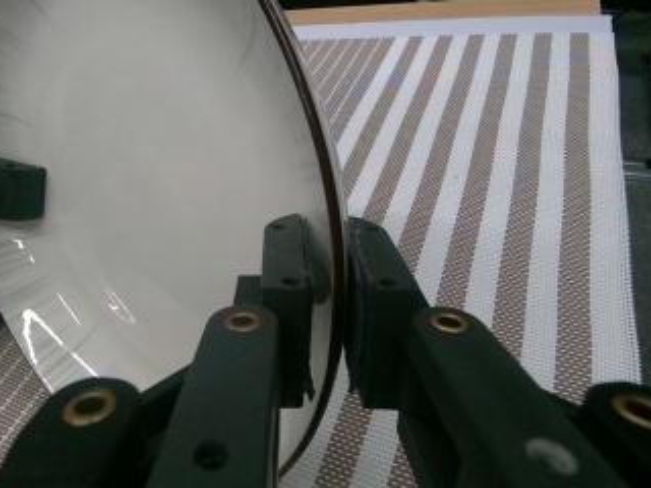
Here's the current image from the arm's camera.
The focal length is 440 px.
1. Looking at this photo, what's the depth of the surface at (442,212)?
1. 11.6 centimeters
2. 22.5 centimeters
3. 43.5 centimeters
2
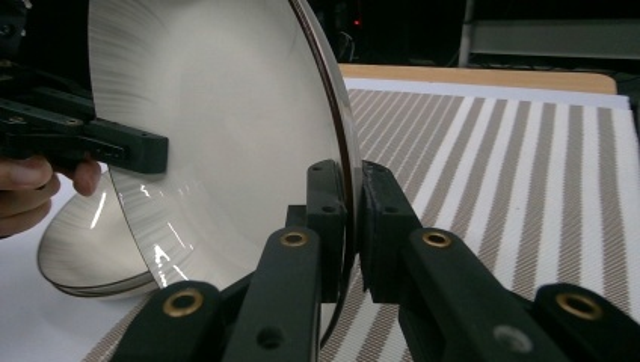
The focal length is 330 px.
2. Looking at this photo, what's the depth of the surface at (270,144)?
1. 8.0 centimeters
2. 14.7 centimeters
2
